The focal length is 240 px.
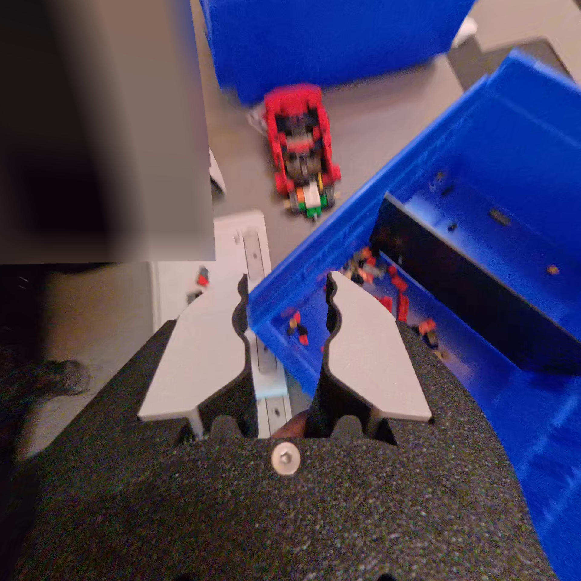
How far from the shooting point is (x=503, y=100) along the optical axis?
20.5 cm

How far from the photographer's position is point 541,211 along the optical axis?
24.0 cm

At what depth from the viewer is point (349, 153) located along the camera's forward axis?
29.2 centimetres

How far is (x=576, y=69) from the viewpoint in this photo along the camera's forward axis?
12.02 inches

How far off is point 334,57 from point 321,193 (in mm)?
158

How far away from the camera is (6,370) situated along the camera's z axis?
0.242 m

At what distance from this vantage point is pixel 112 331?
255mm

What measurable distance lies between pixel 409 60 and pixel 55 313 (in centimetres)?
50.6

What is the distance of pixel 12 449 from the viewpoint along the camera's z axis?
234mm

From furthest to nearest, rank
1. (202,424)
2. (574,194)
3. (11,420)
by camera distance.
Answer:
1. (11,420)
2. (574,194)
3. (202,424)

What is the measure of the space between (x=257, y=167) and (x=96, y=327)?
0.252 metres

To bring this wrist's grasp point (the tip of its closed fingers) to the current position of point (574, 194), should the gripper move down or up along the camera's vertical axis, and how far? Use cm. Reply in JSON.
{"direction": "up", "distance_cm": 7.5}

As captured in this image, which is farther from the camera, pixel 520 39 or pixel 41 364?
pixel 520 39

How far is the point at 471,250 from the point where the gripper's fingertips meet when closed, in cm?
22.3

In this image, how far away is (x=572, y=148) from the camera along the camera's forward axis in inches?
7.78

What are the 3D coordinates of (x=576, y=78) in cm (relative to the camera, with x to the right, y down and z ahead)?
(35.4, -26.3, 30.2)

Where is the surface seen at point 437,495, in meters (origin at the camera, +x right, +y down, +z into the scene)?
(0.027, 0.038, 0.045)

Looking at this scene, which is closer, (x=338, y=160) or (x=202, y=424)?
(x=202, y=424)

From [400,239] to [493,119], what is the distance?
138mm

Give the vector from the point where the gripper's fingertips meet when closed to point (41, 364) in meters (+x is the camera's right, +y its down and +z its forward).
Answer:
(-0.254, 0.085, 0.107)

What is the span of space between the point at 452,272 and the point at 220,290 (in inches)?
7.30

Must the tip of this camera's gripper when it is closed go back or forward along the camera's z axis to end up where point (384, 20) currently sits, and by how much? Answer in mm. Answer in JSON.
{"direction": "forward", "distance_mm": 107}

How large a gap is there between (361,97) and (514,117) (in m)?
0.172

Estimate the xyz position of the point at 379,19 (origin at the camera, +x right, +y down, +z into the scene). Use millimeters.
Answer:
(91, -277, 249)

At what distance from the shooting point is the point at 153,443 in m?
0.056

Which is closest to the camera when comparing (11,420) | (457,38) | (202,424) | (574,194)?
(202,424)

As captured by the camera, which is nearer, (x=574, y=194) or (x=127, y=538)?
(x=127, y=538)
